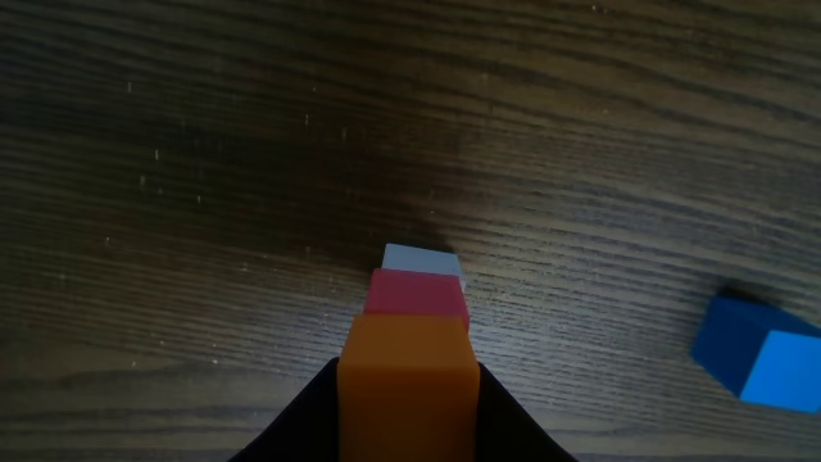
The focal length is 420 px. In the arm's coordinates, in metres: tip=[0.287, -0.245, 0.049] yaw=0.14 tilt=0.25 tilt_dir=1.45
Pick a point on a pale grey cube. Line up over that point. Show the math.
Pale grey cube: at (421, 261)
Where the gripper would land: (402, 386)
Error right in the picture ≈ 0.006 m
Error up in the picture ≈ 0.016 m
Picture right, in the arm's axes = (cos(yaw), sin(yaw)) = (cos(0.14), sin(0.14)) = (0.990, 0.140)
Picture up, in the arm's axes = (-sin(yaw), cos(yaw)) = (-0.140, 0.990)
Move = error right × picture right + error up × picture up = 0.006 × (0.990, 0.140) + 0.016 × (-0.140, 0.990) = (0.004, 0.017) m
New position = tip + move = (0.287, -0.245) + (0.004, 0.017) = (0.291, -0.228) m
Length of the move = √(0.004² + 0.017²) = 0.017 m
Lined up before moving (within 0.02 m)? 0.017 < 0.02, so yes
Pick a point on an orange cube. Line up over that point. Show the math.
Orange cube: at (409, 383)
Where the gripper would land: (402, 386)
Error right in the picture ≈ 0.001 m
Error up in the picture ≈ 0.013 m
Picture right, in the arm's axes = (cos(yaw), sin(yaw)) = (cos(0.14), sin(0.14)) = (0.990, 0.140)
Picture up, in the arm's axes = (-sin(yaw), cos(yaw)) = (-0.140, 0.990)
Move = error right × picture right + error up × picture up = 0.001 × (0.990, 0.140) + 0.013 × (-0.140, 0.990) = (-0.001, 0.013) m
New position = tip + move = (0.287, -0.245) + (-0.001, 0.013) = (0.286, -0.232) m
Length of the move = √((-0.001)² + 0.013²) = 0.013 m
Lined up before moving (within 0.02 m)? 0.013 < 0.02, so yes
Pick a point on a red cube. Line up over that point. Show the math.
Red cube: at (417, 294)
Where the gripper would land: (402, 386)
Error right in the picture ≈ 0.003 m
Error up in the picture ≈ 0.017 m
Picture right, in the arm's axes = (cos(yaw), sin(yaw)) = (cos(0.14), sin(0.14)) = (0.990, 0.140)
Picture up, in the arm's axes = (-sin(yaw), cos(yaw)) = (-0.140, 0.990)
Move = error right × picture right + error up × picture up = 0.003 × (0.990, 0.140) + 0.017 × (-0.140, 0.990) = (0.001, 0.017) m
New position = tip + move = (0.287, -0.245) + (0.001, 0.017) = (0.288, -0.228) m
Length of the move = √(0.001² + 0.017²) = 0.017 m
Lined up before moving (within 0.02 m)? 0.017 < 0.02, so yes
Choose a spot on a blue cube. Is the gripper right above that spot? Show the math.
Blue cube: at (760, 356)
Where the gripper would land: (402, 386)
Error right in the picture ≈ 0.113 m
Error up in the picture ≈ -0.011 m (measured in the arm's xy plane; from this camera angle, the point appears above the landing spot)
Picture right, in the arm's axes = (cos(yaw), sin(yaw)) = (cos(0.14), sin(0.14)) = (0.990, 0.140)
Picture up, in the arm's axes = (-sin(yaw), cos(yaw)) = (-0.140, 0.990)
Move = error right × picture right + error up × picture up = 0.113 × (0.990, 0.140) + (-0.011) × (-0.140, 0.990) = (0.113, 0.005) m
New position = tip + move = (0.287, -0.245) + (0.113, 0.005) = (0.400, -0.240) m
Length of the move = √(0.113² + 0.005²) = 0.113 m
Lined up (within 0.02 m)? 0.113 ≥ 0.02, so no
